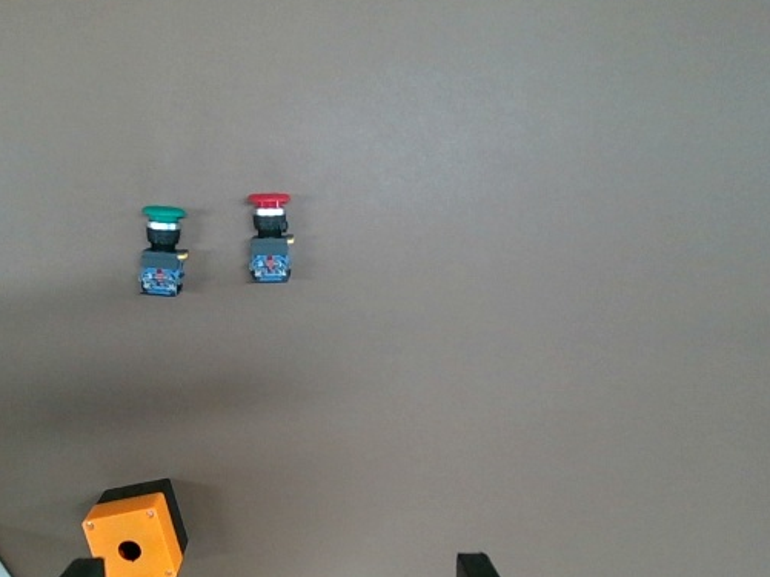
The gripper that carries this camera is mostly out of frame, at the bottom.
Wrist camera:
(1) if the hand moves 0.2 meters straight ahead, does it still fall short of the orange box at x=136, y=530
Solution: Yes.
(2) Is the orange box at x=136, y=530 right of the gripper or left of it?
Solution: Hmm, left.
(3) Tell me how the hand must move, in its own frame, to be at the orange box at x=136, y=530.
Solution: Go 0.159 meters to the left, 0.154 meters down and 0.376 meters forward.
